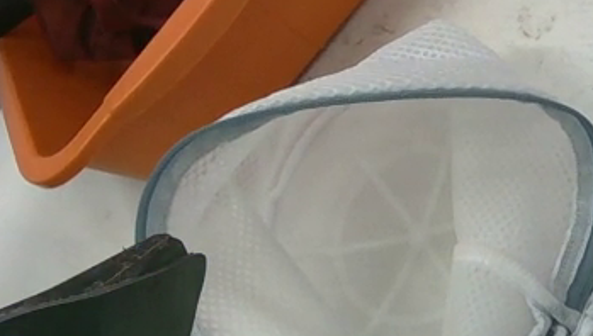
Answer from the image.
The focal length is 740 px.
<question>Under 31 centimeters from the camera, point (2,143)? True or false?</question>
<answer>false</answer>
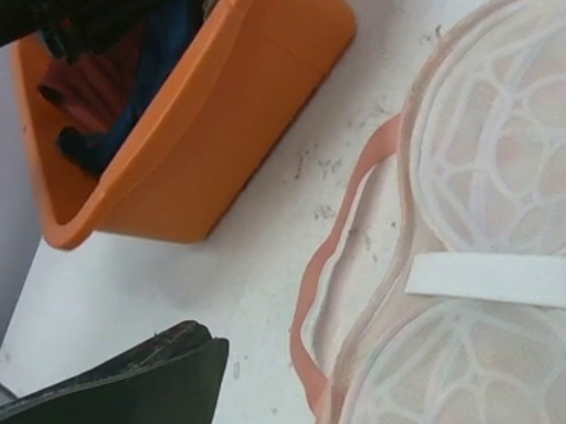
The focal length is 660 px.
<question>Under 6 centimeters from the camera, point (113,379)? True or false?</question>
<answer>false</answer>
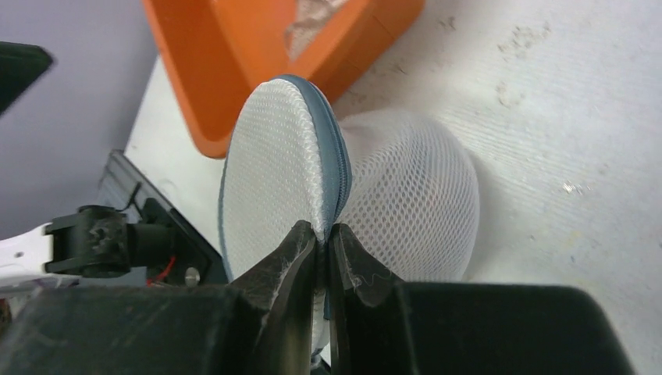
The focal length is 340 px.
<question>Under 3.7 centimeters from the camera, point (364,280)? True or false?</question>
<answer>false</answer>
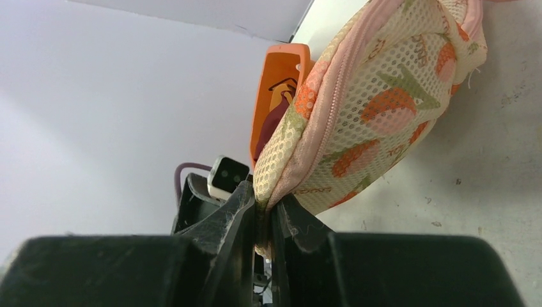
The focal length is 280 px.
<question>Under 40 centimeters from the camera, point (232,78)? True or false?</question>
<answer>false</answer>
